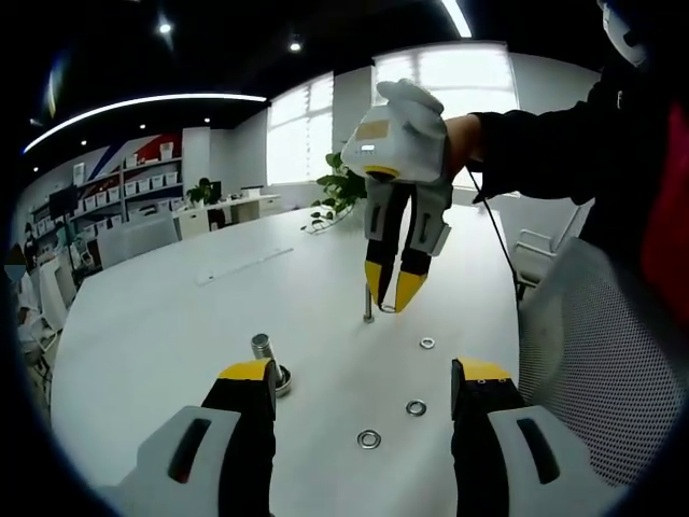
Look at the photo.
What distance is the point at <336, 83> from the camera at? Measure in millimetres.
around 2529 mm

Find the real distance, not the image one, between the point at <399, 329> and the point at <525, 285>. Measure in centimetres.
around 126.5 cm

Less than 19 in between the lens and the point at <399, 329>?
yes

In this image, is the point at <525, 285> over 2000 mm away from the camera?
no

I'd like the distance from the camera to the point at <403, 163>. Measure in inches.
around 5.4 in

